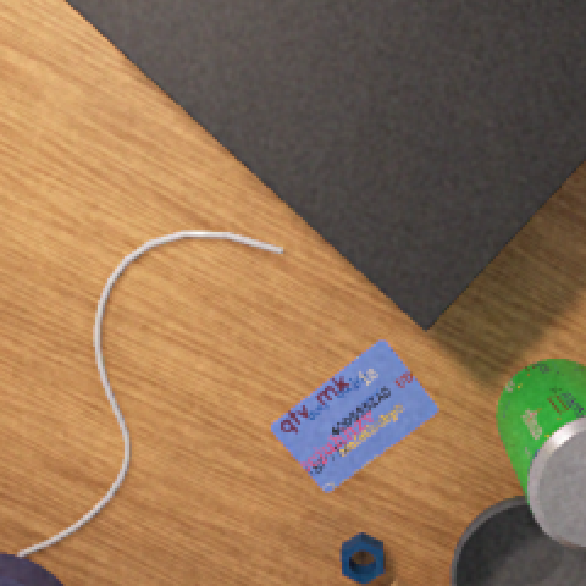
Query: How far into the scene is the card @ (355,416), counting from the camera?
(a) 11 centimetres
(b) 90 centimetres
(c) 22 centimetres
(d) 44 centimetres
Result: (d)
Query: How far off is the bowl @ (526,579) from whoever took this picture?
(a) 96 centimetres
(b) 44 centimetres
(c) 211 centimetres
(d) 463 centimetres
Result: (b)
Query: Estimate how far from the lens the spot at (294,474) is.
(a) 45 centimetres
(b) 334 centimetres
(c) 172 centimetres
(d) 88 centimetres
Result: (a)
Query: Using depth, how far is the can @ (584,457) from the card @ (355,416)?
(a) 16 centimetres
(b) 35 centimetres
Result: (a)
